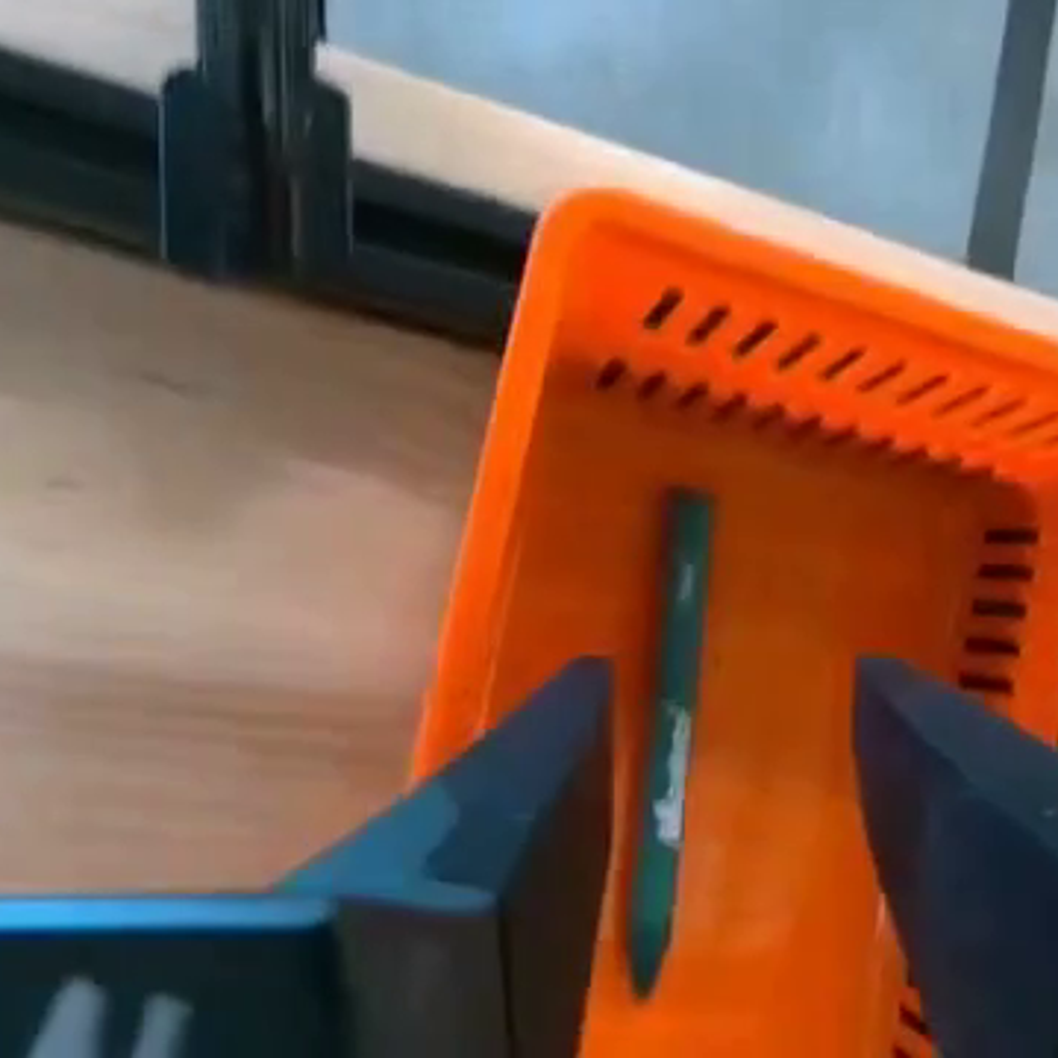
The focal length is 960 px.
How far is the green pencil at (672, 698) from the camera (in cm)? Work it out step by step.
Physical size ≈ 9.0 cm
Opposite edges: (645, 995), (692, 492)
Size in pixels = √((692 - 645)² + (995 - 492)²) = 505 px
Depth = focal length · physical size / size in pixels = 960 · 9.0 / 505 = 17.1 cm
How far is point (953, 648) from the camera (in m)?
0.19
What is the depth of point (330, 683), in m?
0.16
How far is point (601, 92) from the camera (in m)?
1.01
